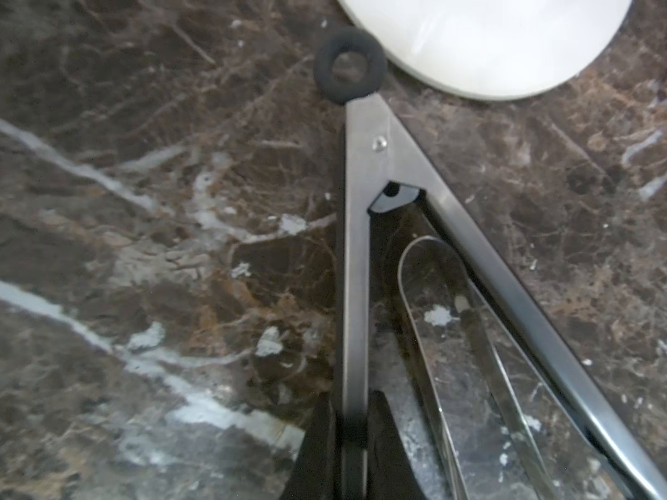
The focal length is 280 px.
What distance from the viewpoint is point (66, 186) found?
9.5cm

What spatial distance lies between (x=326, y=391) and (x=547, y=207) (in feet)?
0.36

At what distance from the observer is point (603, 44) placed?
106mm

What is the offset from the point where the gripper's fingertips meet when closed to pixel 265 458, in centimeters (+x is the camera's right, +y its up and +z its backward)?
(-2.9, -1.8, -0.4)

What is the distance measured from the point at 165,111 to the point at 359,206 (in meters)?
0.07

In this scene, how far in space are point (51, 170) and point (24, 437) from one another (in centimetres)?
7.9

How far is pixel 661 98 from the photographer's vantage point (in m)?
0.11

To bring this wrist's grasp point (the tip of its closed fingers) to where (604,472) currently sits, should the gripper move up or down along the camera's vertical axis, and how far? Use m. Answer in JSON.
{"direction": "down", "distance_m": 0.037}

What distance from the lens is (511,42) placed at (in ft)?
0.34

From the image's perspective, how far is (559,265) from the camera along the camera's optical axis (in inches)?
4.28

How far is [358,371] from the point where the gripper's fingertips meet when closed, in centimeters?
2.5

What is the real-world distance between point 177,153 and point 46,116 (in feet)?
0.13

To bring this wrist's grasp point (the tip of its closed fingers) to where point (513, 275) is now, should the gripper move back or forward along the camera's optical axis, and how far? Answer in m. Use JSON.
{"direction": "back", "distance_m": 0.020}

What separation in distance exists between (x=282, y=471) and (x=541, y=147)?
15.2 centimetres

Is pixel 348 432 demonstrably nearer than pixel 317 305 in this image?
Yes

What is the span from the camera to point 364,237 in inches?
3.15

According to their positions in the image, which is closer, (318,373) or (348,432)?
(348,432)

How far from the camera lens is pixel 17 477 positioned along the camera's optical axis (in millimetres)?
94

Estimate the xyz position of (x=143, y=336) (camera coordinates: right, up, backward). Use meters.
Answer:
(-0.062, -0.027, -0.096)

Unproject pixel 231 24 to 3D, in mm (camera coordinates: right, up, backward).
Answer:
(-35, 73, -99)

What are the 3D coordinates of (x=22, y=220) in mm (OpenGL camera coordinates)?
(-98, 9, -94)

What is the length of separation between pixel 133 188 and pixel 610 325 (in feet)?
0.62

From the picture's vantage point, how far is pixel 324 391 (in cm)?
10.1

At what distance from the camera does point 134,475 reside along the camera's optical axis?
0.316 feet

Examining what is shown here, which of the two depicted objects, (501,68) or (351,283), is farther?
(501,68)
